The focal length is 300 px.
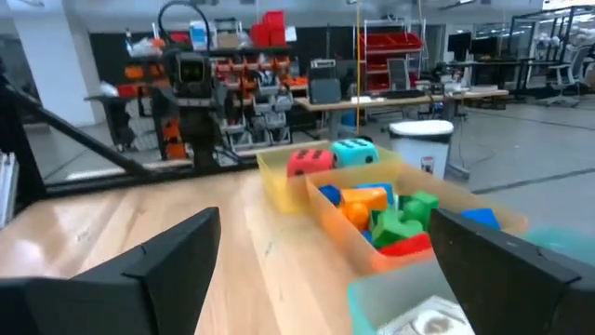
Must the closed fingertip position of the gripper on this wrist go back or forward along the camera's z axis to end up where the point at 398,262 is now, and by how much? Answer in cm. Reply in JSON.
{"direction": "forward", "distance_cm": 17.2}

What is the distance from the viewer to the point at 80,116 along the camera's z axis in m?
4.389

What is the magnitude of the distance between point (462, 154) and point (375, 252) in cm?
349.7

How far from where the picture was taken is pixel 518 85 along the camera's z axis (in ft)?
17.508

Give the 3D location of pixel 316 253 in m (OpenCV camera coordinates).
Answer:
(0.023, 0.113, 0.407)

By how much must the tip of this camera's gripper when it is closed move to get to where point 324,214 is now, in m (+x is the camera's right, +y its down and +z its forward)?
(0.026, 0.047, 0.329)

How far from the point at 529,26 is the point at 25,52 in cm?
765.6

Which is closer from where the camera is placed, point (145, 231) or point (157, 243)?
point (157, 243)

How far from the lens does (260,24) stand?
6.989 ft

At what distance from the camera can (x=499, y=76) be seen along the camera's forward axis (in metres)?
5.185

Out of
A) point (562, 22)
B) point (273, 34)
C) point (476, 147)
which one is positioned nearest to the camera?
point (273, 34)

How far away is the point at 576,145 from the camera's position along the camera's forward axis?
3340mm

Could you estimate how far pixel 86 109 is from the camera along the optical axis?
437.4 centimetres

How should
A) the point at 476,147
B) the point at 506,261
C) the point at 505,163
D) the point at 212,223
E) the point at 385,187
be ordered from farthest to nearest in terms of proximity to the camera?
the point at 476,147
the point at 505,163
the point at 385,187
the point at 212,223
the point at 506,261

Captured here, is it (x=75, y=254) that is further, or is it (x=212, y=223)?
(x=75, y=254)

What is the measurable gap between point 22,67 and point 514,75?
25.303 ft

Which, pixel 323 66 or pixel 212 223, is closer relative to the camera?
pixel 212 223

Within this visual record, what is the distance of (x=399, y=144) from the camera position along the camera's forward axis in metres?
2.119

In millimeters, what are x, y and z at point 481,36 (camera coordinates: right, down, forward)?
(3053, -2228, 5024)

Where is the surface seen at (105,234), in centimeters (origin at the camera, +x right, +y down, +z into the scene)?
(-31.7, 10.6, 49.0)

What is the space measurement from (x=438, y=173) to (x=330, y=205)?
6.675 ft

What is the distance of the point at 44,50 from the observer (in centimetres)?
406.8

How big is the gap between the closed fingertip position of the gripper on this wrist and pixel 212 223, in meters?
0.040

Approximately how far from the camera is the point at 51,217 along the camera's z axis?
0.563 meters

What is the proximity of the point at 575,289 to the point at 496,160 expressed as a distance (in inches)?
141.48

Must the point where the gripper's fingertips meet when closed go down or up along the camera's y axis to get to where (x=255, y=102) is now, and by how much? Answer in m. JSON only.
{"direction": "up", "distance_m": 0.515}

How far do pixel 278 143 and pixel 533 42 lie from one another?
206.21 inches
